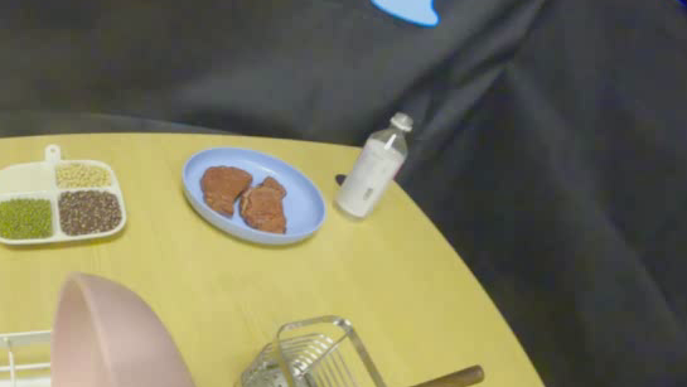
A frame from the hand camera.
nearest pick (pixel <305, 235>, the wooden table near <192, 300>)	The wooden table near <192, 300>.
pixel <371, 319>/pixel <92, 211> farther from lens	Pixel <371, 319>.
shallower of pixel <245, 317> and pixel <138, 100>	Pixel <245, 317>.
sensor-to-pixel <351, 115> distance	37 in.
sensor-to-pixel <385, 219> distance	28 in.
